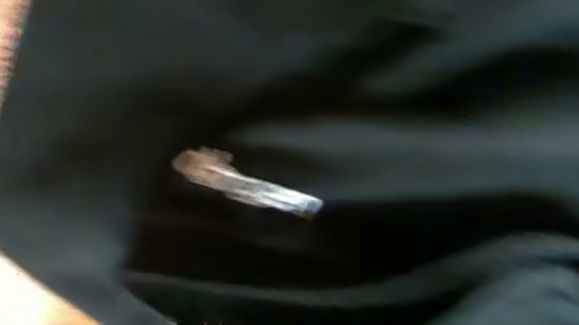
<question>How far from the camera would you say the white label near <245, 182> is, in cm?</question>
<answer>approximately 15.9 centimeters</answer>
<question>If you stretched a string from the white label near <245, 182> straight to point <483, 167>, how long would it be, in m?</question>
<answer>approximately 0.071 meters</answer>
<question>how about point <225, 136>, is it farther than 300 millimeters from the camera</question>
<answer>no</answer>
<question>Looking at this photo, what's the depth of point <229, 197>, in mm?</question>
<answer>approximately 164 millimeters</answer>
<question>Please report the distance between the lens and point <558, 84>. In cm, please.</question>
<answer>approximately 13.8 centimeters</answer>
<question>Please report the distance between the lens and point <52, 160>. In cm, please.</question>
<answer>approximately 15.3 centimeters</answer>
